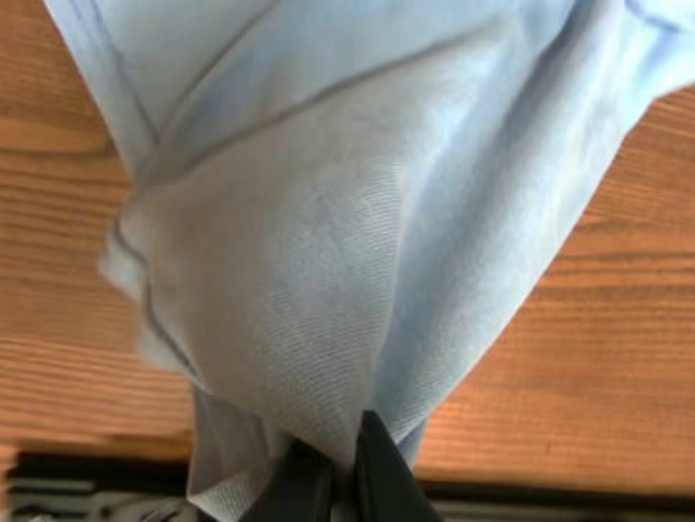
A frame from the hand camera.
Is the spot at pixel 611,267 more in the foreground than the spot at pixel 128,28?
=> no
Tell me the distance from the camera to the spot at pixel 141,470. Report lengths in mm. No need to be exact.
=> 306 mm
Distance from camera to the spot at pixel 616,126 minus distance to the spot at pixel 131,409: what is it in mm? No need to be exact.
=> -61 mm
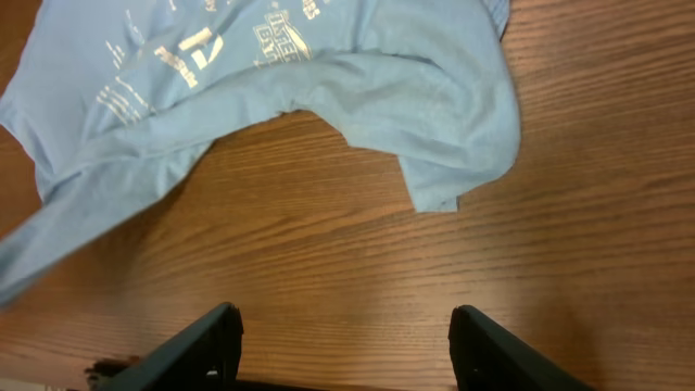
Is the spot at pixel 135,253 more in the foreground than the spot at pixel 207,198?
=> no
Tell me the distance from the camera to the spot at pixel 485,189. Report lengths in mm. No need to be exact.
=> 292 mm
